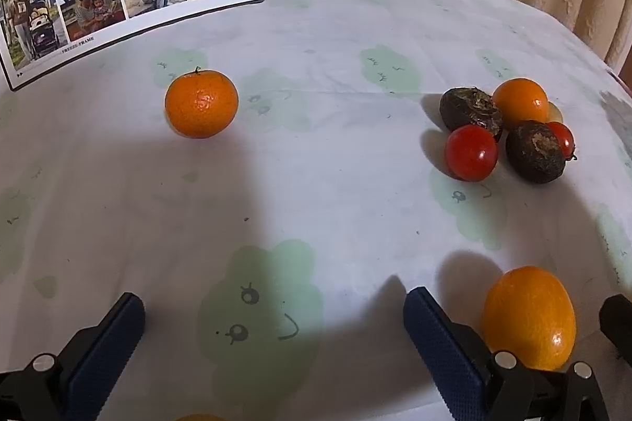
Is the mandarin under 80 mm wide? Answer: Yes
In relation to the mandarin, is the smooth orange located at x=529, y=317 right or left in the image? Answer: Right
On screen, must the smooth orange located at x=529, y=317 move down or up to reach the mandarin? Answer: Up
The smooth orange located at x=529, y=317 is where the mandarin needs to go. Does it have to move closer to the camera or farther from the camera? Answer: Closer
